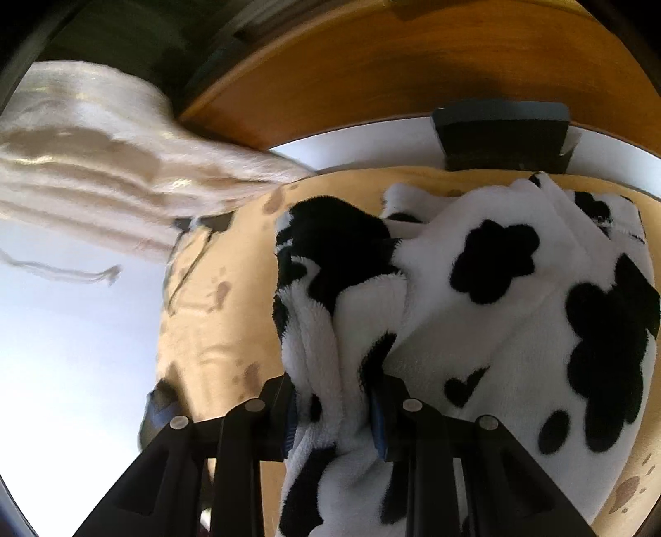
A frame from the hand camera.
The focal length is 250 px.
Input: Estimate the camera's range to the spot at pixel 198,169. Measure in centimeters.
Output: About 21.7cm
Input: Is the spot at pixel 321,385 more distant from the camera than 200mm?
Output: No
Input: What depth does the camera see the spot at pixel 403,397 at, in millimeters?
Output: About 79mm
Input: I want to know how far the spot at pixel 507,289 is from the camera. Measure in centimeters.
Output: About 9.9cm
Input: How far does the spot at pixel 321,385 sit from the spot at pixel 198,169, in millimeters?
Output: About 247mm
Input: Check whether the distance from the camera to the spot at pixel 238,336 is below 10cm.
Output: No
